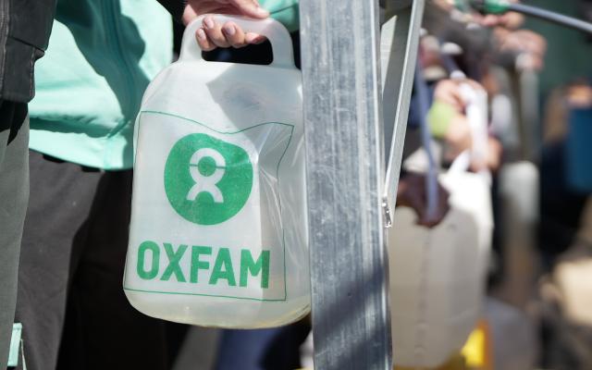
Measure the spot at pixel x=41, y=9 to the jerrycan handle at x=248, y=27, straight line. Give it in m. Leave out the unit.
0.25
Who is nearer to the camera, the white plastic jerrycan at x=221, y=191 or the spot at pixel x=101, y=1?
white plastic jerrycan at x=221, y=191
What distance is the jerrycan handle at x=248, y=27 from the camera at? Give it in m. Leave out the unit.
1.49
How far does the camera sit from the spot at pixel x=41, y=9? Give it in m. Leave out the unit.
1.35
